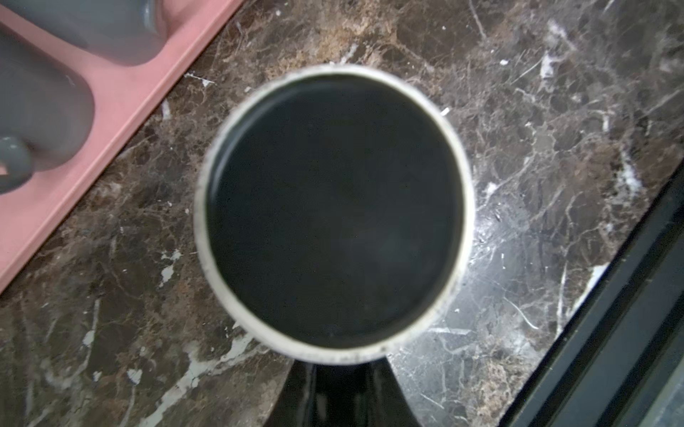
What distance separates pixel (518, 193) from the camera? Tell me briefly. The depth of pixel (518, 193) is 16.2 cm.
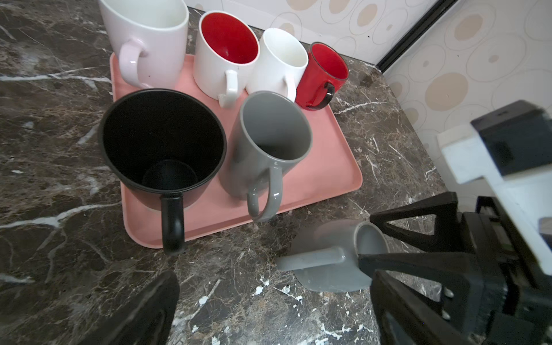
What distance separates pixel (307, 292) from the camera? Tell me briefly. The depth of pixel (307, 292) is 25.6 cm.
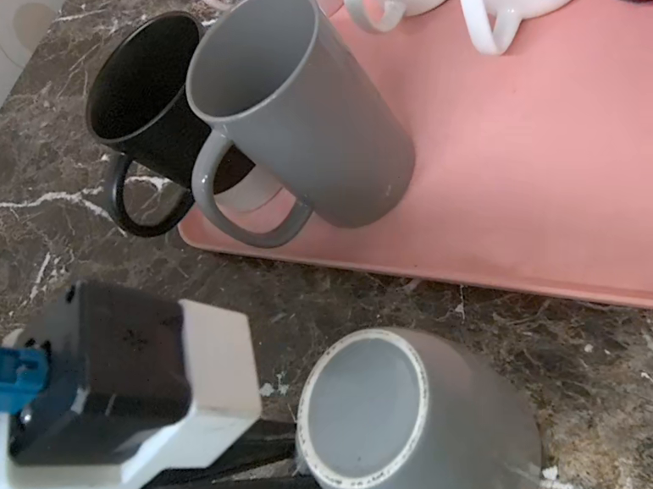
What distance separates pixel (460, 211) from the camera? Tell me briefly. The depth of pixel (460, 211) is 32.7 cm.
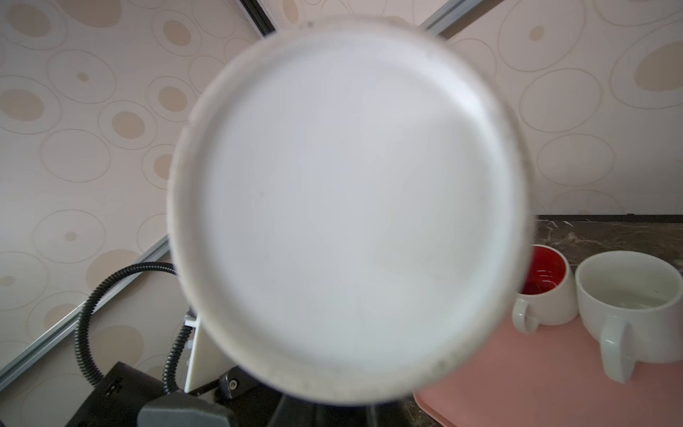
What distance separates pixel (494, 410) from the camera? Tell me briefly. The depth of pixel (494, 410) is 32.4 cm.
